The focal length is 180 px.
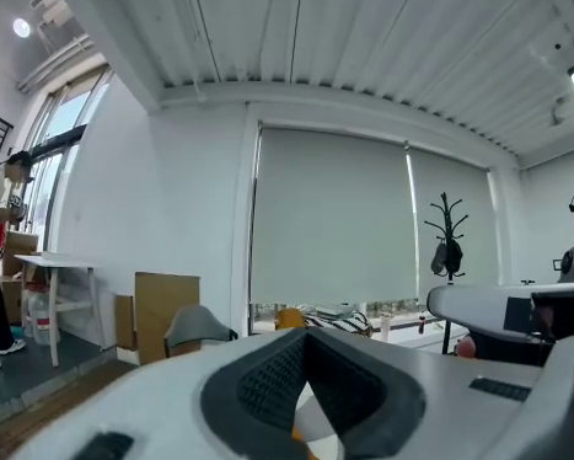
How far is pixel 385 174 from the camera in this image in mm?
1804

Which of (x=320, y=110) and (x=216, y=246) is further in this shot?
(x=320, y=110)

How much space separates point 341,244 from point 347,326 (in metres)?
0.794

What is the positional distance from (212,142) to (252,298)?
1495 millimetres

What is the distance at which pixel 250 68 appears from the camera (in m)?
1.492

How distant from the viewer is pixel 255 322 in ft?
5.509

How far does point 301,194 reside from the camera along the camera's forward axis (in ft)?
5.740

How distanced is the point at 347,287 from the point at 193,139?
6.678 feet

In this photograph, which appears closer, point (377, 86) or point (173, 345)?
point (173, 345)

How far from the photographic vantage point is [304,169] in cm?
178.7

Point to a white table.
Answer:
[55,279]

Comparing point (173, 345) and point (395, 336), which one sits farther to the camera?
point (395, 336)

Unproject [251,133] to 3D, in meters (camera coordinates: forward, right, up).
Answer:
(1.634, -0.342, 0.902)

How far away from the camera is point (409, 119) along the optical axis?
164.2 centimetres

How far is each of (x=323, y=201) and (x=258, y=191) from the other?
628mm

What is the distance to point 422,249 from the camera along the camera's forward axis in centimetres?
168.8

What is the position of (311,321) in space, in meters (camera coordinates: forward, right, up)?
(1.195, 0.164, -0.638)

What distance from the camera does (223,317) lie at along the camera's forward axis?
138.5cm
